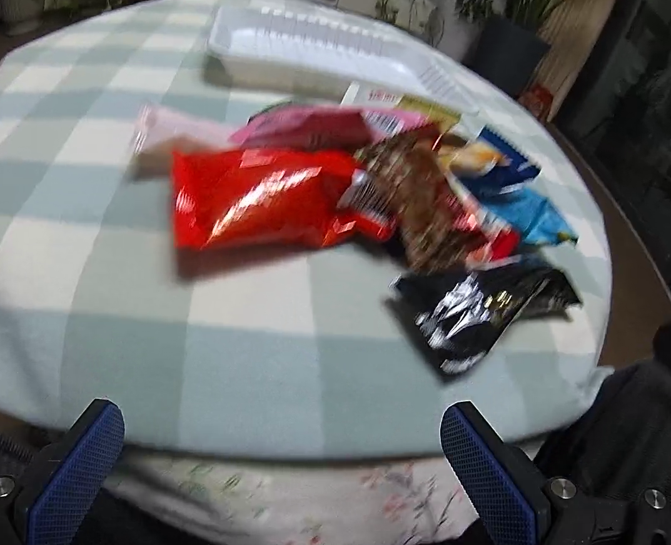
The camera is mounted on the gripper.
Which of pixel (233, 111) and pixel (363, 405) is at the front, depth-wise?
pixel (363, 405)

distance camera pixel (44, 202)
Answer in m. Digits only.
0.167

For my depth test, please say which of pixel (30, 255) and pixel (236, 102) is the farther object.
pixel (236, 102)

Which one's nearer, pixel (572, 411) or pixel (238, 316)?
pixel (238, 316)

